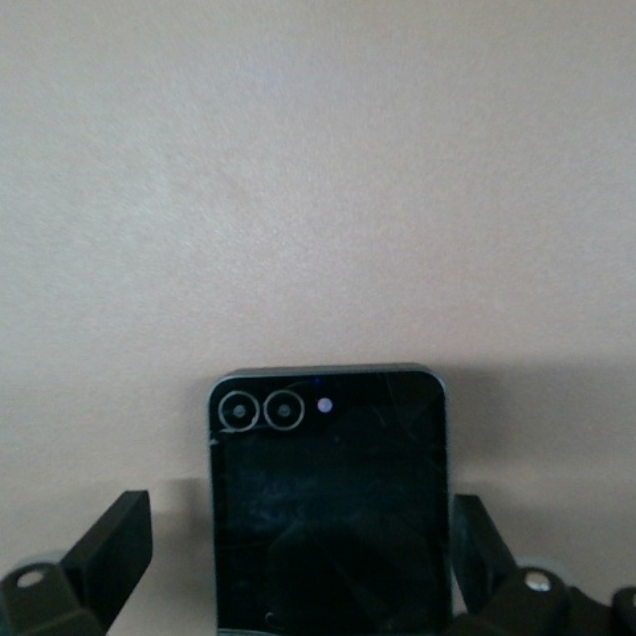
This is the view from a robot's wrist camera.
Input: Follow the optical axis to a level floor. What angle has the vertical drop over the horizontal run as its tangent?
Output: approx. 88°
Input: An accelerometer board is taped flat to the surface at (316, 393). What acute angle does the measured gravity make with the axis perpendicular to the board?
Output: approx. 1°
